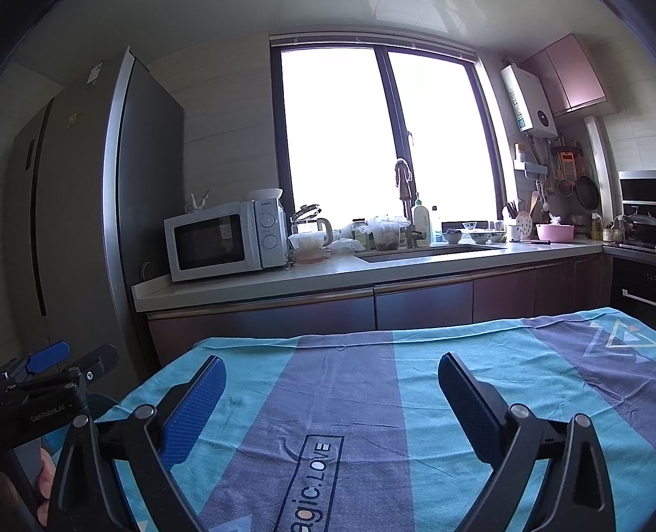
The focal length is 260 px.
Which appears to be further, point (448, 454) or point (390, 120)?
point (390, 120)

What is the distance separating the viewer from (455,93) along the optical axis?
134.6 centimetres

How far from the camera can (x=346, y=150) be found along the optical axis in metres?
1.345

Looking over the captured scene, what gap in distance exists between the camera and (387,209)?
138.9 centimetres

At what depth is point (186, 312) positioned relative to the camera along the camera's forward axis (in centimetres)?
68.8

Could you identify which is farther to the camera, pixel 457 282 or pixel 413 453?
pixel 457 282

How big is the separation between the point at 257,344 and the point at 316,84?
148.1 cm

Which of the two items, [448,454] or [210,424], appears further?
[210,424]

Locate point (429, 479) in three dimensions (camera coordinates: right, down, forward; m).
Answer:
(0.082, 0.171, 0.147)

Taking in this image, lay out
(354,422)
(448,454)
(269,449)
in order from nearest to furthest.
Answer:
(448,454)
(269,449)
(354,422)

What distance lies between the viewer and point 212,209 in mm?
849

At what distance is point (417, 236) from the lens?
3.916ft

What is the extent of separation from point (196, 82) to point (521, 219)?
205.5cm

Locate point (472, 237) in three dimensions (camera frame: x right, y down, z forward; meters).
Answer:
(0.738, -0.156, 1.190)

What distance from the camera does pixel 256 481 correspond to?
163 mm

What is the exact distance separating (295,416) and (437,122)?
67.48 inches

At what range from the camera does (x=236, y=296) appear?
2.279ft

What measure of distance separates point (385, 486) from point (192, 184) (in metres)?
1.398

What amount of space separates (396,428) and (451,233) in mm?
1223

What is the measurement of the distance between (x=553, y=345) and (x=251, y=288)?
2.304 ft

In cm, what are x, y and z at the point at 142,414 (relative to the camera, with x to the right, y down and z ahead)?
(-6.0, 4.6, 5.8)

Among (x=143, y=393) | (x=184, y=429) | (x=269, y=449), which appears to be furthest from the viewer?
(x=143, y=393)

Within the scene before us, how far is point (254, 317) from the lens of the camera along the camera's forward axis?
70.3cm
